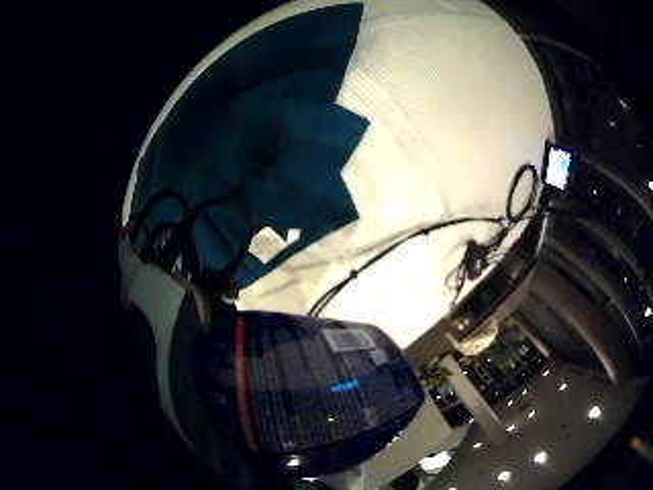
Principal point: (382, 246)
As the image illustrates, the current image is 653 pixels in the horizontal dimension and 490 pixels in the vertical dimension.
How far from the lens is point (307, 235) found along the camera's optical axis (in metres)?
0.170

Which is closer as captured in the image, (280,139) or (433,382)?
(280,139)

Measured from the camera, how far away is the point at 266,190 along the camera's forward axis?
0.126 m

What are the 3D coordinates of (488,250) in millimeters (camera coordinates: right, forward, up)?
(225, 310, -7)

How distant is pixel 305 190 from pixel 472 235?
11.21 inches

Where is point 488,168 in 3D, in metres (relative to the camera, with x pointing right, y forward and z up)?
(0.175, 0.221, 0.130)

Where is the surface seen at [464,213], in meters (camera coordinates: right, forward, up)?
(0.133, 0.250, 0.055)

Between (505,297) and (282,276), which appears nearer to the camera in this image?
(282,276)

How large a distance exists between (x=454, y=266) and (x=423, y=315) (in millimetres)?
141

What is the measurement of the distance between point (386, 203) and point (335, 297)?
15.4cm

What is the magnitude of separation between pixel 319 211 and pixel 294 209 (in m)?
0.025

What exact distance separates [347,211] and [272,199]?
0.262ft

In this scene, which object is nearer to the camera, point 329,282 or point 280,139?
point 280,139

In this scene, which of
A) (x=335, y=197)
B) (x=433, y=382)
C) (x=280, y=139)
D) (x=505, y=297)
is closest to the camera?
(x=280, y=139)

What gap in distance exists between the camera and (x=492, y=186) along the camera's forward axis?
9.63 inches

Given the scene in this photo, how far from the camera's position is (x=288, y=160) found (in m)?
0.120

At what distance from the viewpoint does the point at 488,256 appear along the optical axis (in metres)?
0.340

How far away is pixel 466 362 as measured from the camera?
1.214m

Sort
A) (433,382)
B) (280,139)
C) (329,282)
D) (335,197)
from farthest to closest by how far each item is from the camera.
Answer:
(433,382), (329,282), (335,197), (280,139)

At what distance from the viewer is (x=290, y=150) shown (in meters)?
0.116

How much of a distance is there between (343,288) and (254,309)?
0.146 m

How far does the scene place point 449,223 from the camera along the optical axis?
9.36 inches

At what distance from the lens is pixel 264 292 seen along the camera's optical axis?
0.608 ft
